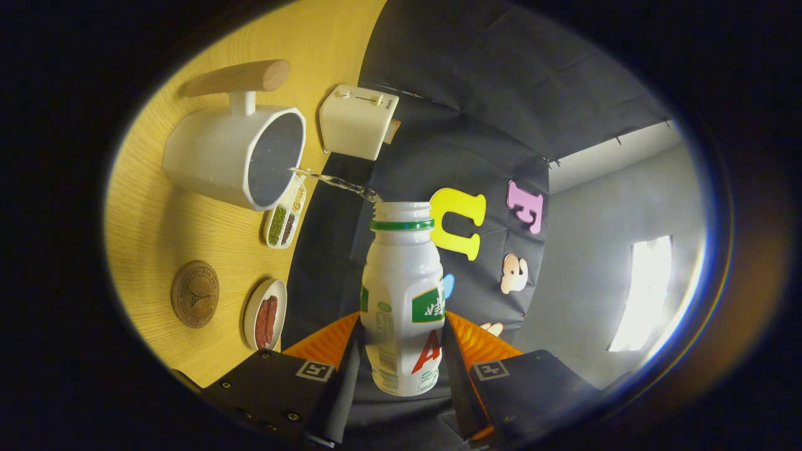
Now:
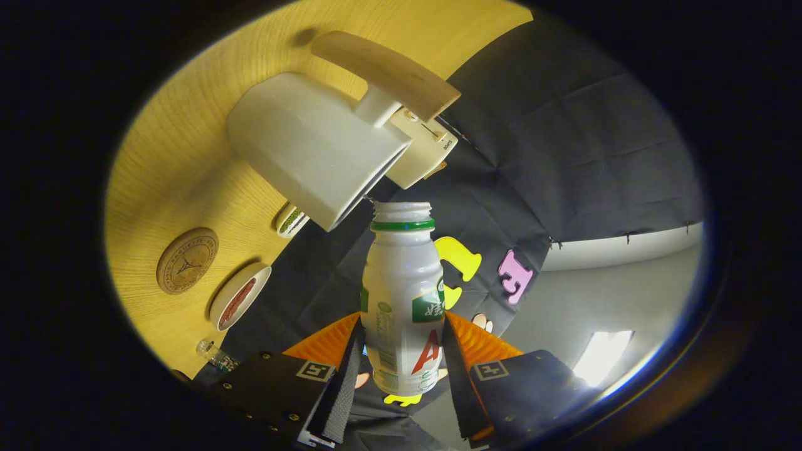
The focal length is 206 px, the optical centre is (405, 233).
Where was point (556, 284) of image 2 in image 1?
[572, 202]
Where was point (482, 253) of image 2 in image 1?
[484, 192]
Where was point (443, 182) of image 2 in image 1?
[415, 141]
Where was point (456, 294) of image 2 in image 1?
[475, 241]
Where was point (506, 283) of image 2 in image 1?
[521, 214]
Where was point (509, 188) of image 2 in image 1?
[481, 125]
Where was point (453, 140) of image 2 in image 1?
[394, 99]
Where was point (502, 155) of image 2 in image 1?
[457, 96]
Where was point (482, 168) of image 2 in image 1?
[446, 116]
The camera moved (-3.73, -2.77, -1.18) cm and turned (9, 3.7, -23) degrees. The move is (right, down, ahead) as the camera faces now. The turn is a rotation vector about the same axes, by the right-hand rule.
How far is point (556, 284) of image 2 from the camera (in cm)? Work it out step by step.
Match in image 1: (572, 202)
Lens distortion: too large to triangulate
Depth by eye ≈ 125.4 cm
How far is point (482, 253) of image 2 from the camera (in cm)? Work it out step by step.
Match in image 1: (484, 192)
Lens distortion: too large to triangulate
Depth by eye ≈ 88.1 cm
